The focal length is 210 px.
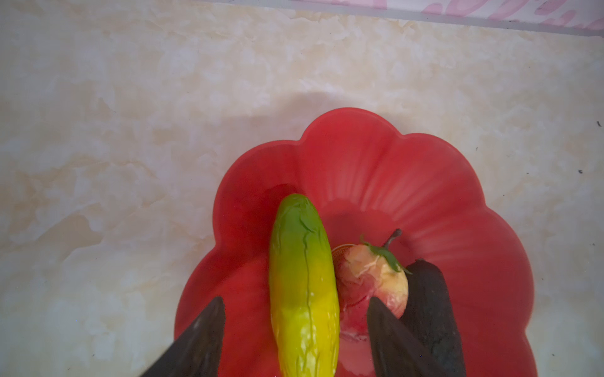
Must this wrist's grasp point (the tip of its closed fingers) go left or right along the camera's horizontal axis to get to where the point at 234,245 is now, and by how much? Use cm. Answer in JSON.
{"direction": "left", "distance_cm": 4.0}

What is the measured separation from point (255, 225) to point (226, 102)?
121 mm

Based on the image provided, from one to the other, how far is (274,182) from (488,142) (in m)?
0.27

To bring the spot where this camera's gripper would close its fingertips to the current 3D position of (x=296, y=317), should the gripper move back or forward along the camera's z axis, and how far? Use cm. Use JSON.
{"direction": "forward", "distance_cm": 3.6}

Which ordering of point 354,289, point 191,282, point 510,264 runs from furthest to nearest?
point 510,264 > point 354,289 > point 191,282

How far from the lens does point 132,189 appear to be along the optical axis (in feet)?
0.57

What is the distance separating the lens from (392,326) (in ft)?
0.24

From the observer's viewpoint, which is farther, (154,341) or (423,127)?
(423,127)

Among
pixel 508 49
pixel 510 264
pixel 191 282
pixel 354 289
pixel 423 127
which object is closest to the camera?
pixel 191 282

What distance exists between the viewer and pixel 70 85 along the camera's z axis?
0.605 ft

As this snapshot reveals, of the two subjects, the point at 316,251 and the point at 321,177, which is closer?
the point at 316,251

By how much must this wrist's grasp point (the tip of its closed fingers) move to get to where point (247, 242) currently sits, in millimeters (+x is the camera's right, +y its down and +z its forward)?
(-34, -14, 59)

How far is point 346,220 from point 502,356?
0.473ft

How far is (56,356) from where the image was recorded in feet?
0.47

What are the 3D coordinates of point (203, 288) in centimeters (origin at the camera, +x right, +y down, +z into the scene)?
(-5.5, 5.6, 12.7)

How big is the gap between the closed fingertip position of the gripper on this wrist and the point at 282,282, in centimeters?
4.3

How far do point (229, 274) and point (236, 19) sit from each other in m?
0.24

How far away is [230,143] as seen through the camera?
0.649 ft

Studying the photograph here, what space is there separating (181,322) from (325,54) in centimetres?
26.3

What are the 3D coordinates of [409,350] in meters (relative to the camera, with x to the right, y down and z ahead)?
(0.034, 0.046, 0.064)

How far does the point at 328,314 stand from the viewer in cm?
13.4

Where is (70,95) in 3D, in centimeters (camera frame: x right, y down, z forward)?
(-19.4, -7.5, 18.3)

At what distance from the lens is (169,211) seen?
0.18 metres

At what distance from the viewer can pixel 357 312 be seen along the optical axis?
147 millimetres

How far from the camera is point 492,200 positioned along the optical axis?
9.34 inches

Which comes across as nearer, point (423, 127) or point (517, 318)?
point (517, 318)

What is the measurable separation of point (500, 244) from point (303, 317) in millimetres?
170
